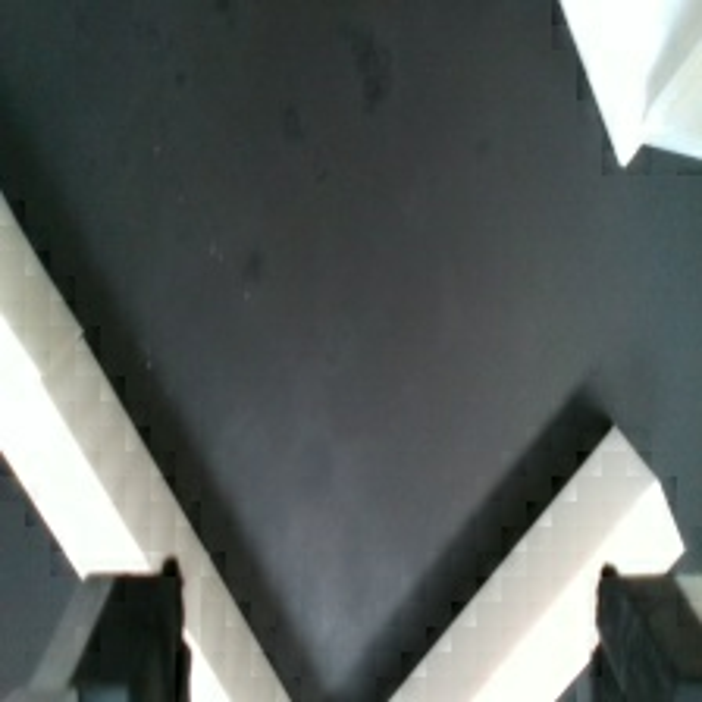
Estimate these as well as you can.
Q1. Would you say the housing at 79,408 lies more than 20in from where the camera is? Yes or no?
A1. No

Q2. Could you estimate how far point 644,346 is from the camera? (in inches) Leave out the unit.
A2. 7.9

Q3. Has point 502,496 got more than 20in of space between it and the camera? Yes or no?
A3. No

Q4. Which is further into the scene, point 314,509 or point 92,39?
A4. point 314,509

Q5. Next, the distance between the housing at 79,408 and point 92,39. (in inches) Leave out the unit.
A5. 2.9

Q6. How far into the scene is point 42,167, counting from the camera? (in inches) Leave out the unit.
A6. 7.1

